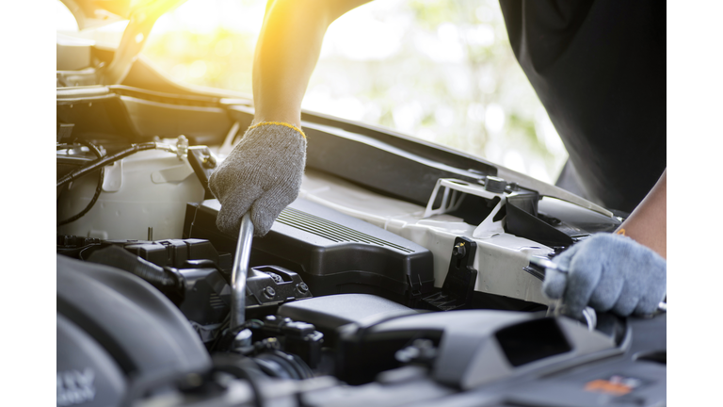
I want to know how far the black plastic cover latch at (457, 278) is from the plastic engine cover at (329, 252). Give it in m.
0.144 m.
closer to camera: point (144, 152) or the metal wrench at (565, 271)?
The metal wrench at (565, 271).
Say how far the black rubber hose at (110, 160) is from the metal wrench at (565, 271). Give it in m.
0.583 m.
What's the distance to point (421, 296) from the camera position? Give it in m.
0.928 m.
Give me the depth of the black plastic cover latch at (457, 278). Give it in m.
0.925 m.
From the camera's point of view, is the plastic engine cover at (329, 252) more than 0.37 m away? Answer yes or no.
Yes.
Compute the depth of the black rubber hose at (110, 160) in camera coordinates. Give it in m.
1.022 m.
